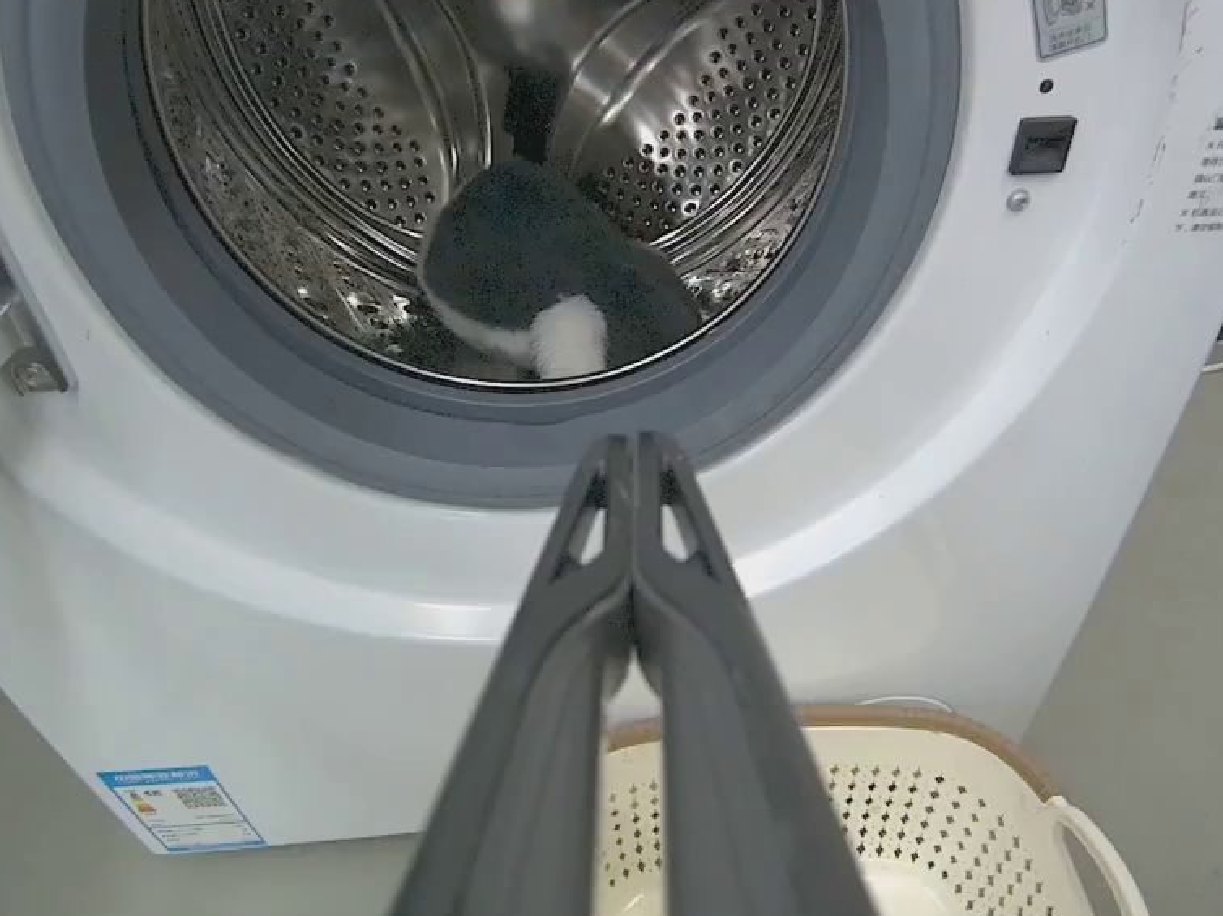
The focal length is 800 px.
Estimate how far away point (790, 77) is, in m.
0.648
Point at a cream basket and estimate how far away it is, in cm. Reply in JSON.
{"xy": [904, 806], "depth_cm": 50.3}
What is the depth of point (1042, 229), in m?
0.323
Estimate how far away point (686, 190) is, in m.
0.695
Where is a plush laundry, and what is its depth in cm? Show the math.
Location: (539, 278)
Endpoints: (495, 358), (610, 219)
Apparent span = sqrt((610 - 495)^2 + (358 - 219)^2) = 180 px
Real span ≈ 12.9 cm
Depth = focal length * real span / apparent span = 800 * 12.9 / 180 = 57.3 cm
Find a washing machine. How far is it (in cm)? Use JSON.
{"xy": [1001, 419], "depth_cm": 36.0}
